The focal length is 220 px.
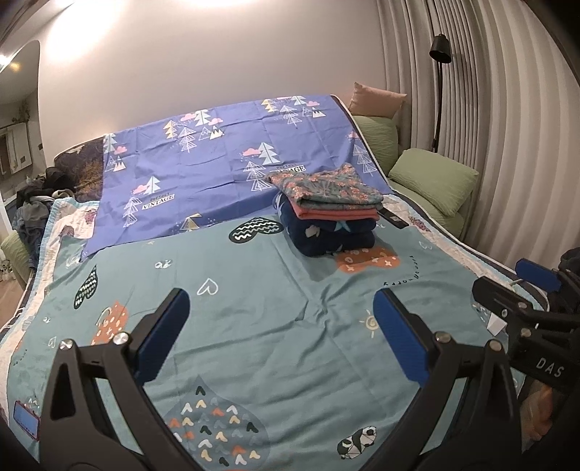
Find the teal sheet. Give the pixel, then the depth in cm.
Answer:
(253, 326), 31.4 cm

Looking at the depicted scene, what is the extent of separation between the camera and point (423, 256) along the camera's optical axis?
1.555 ft

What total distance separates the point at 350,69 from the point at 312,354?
5.584 feet

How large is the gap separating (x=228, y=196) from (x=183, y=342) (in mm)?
648

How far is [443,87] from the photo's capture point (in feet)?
2.827

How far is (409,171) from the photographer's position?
43.92 inches

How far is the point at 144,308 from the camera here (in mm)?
344

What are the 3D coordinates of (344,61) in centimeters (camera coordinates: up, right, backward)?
(119.2, 45.4, -120.6)

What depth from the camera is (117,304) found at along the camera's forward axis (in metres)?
0.384

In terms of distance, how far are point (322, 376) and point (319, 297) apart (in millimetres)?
144

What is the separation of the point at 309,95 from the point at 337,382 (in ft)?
4.972

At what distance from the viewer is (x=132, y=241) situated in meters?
0.689

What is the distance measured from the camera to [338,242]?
46.6 centimetres

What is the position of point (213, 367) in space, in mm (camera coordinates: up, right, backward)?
(-189, -92, -251)

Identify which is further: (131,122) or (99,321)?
(131,122)

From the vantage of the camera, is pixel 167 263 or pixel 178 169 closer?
pixel 167 263

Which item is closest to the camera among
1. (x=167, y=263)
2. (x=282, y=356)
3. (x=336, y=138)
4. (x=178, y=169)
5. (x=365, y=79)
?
(x=282, y=356)

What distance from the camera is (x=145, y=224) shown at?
0.768 meters
